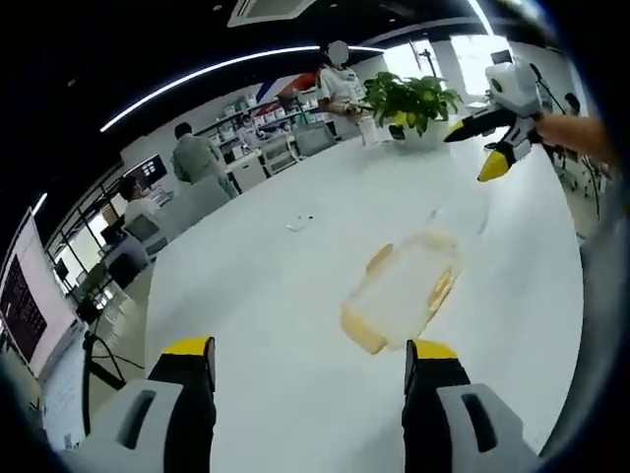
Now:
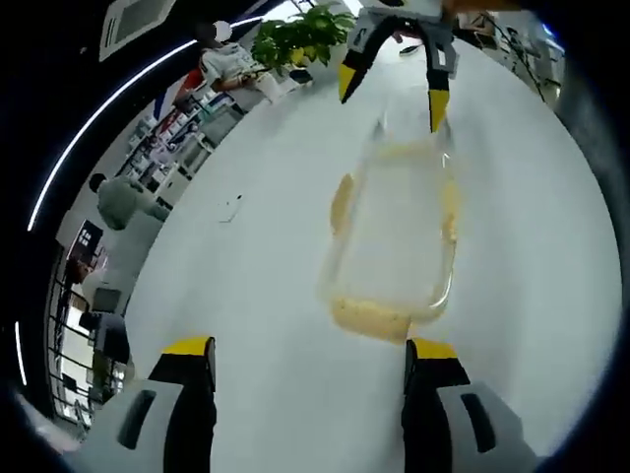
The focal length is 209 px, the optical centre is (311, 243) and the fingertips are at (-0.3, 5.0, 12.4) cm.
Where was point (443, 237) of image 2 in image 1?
[426, 306]
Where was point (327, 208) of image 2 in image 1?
[368, 259]
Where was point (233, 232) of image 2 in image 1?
[291, 242]
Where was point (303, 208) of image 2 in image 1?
[353, 250]
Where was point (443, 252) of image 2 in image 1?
[422, 315]
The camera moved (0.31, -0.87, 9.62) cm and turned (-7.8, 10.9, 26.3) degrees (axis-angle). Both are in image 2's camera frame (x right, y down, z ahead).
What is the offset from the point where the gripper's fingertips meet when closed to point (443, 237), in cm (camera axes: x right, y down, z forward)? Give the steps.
Same point in image 1: (426, 306)
Lens distortion: too large to triangulate
Depth by eye ≈ 14.7 cm
Right of the camera ≈ 10.9 cm
Down from the camera ≈ -0.5 cm
Offset = (right, down, depth) - fingertips = (10.9, -0.5, 14.7) - (-0.3, 5.0, 12.4) = (11.2, -5.5, 2.3) cm
If I closed now, would that point be between the fingertips? no
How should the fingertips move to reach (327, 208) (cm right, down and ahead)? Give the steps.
Same point in image 1: (368, 259)
Lens distortion: small
Corrected for the turn = (368, 259) rotated by (7.8, -10.9, -26.3) degrees = (323, 214)
Disparity in y = 214 - 208 = 6 px, too small to triangulate
Depth by eye ≈ 23.6 cm
Right of the camera = (x - centre x) × depth / focal length = (327 - 311) × 23.6 / 209 = 1.8 cm
Down from the camera = (y - centre y) × depth / focal length = (208 - 243) × 23.6 / 209 = -4.0 cm
Offset = (right, down, depth) - fingertips = (1.8, -4.0, 23.6) - (-0.3, 5.0, 12.4) = (2.1, -9.0, 11.2) cm
If I closed now, would that point be between the fingertips? no
